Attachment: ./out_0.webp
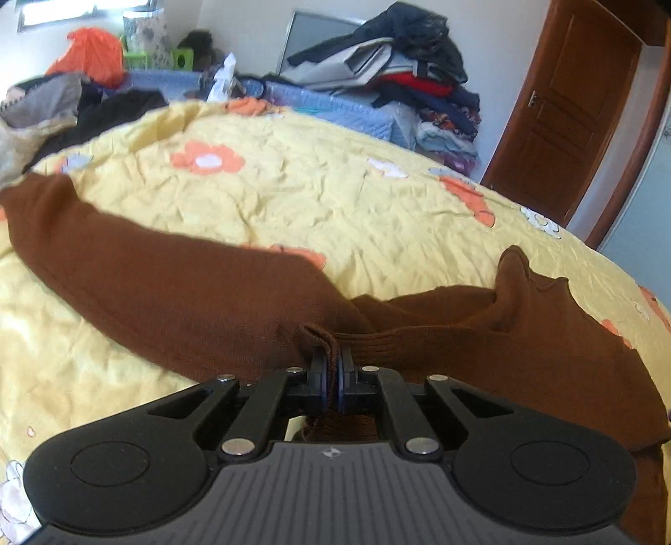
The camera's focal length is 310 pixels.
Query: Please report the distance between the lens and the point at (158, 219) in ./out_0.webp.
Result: About 9.3 inches.
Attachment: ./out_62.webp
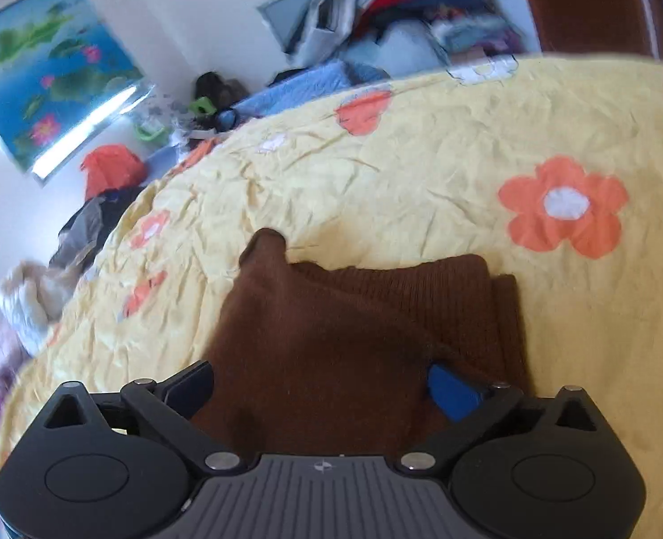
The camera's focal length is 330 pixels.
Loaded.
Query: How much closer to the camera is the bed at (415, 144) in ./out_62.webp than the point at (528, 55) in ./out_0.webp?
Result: 45.8 inches.
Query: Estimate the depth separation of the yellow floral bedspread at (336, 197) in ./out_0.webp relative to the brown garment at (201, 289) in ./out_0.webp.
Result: About 6.0 inches.
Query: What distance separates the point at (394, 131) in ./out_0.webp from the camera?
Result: About 32.0 inches.
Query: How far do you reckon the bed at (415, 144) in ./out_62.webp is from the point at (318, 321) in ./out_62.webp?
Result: About 8.5 inches.
